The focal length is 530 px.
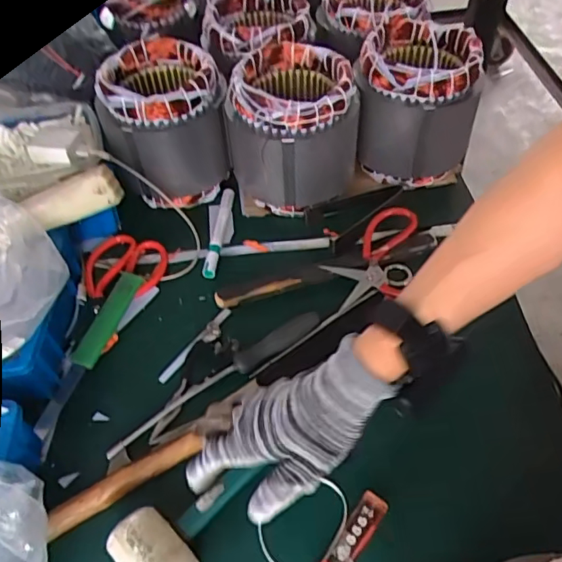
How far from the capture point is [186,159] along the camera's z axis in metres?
0.637

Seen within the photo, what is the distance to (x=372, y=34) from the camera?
0.652 m

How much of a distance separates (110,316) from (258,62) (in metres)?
0.332

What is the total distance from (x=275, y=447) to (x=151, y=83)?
46.7 centimetres

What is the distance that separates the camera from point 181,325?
0.596 m

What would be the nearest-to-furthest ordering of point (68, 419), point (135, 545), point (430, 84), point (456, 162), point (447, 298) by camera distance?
point (447, 298) → point (135, 545) → point (68, 419) → point (430, 84) → point (456, 162)

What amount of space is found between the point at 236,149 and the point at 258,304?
0.188 metres

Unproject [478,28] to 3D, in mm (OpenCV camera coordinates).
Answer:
(387, -495, 1048)

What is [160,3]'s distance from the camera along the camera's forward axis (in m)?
0.716

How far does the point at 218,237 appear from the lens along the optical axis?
0.655m

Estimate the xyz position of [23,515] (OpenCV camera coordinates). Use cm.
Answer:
(-18.1, 16.5, 37.5)

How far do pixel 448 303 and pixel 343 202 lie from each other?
1.073 ft

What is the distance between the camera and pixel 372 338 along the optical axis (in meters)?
0.357

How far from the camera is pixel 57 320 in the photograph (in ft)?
1.884

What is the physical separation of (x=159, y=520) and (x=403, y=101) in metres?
0.491

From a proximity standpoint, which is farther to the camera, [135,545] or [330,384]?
[135,545]

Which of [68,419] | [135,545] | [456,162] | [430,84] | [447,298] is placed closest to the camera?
[447,298]

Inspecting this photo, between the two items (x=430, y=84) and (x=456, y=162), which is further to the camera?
(x=456, y=162)

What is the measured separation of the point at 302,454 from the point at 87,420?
0.267 meters

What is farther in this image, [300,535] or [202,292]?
[202,292]

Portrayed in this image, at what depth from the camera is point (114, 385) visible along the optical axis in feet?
1.814

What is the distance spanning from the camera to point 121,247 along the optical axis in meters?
0.646

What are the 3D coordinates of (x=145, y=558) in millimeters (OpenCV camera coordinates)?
(-103, 213, 409)
